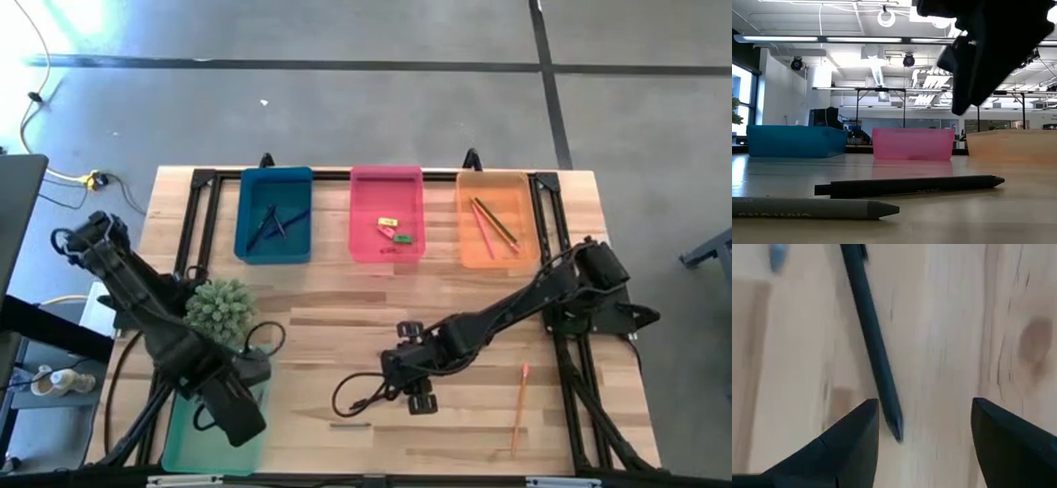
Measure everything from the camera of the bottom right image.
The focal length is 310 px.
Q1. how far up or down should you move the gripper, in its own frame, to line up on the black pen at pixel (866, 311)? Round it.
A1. 2 centimeters up.

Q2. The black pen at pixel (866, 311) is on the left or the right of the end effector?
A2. Left.

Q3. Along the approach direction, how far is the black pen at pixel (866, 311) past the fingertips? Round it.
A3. 7 centimeters.

